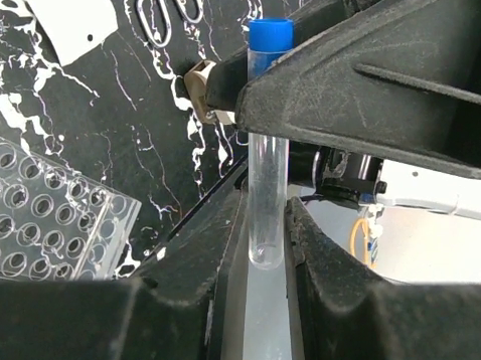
Estimate the blue cap at pixel (272, 31)'s real width, not how big it looks in the image. Use centimetres.
1.2
Give me the depth of the blue cap at pixel (272, 31). Use centimetres.
11.8
